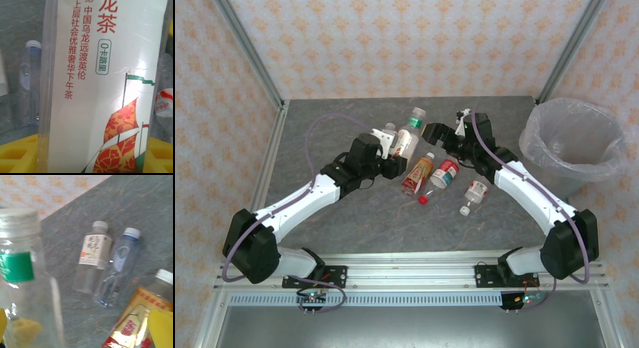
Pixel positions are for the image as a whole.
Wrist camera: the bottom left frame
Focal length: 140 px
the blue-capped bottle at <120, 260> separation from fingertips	23 cm
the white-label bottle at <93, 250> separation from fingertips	27 cm
